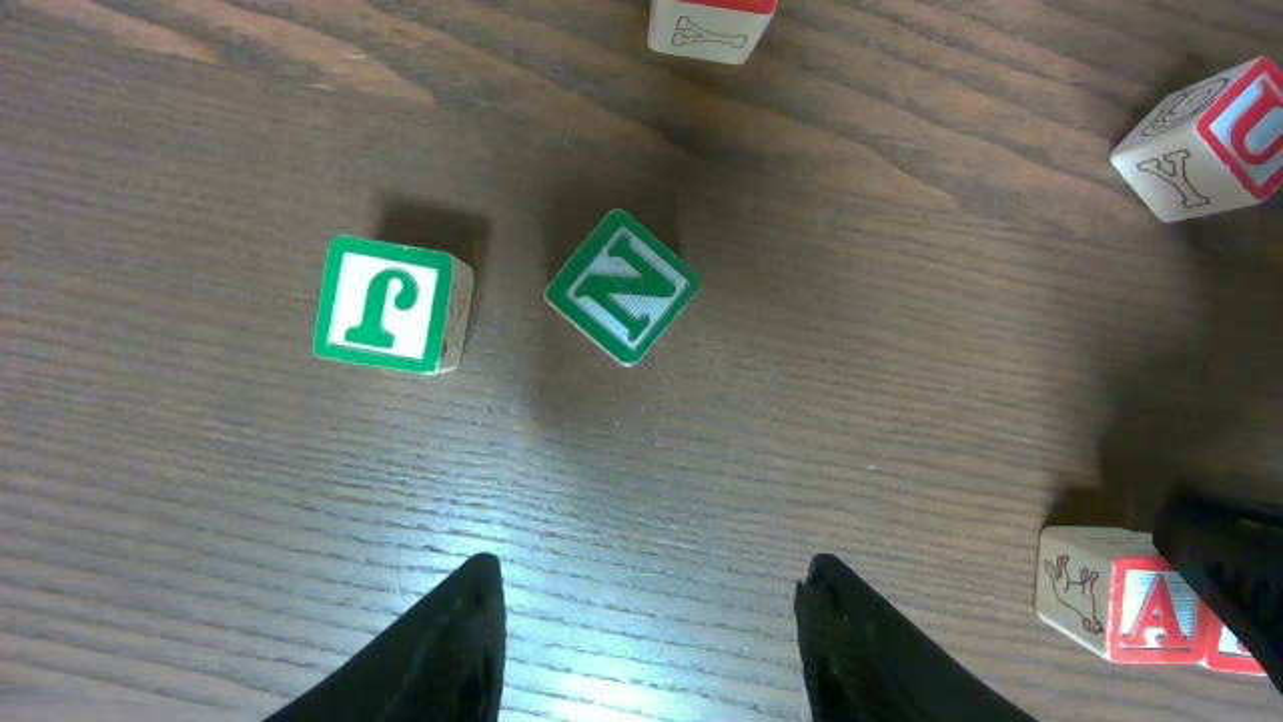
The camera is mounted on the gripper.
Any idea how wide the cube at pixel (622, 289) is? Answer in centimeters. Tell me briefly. I'd put it at 2.9 cm.
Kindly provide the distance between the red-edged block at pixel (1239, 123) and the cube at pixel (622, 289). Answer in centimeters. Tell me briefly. roughly 17.6 cm
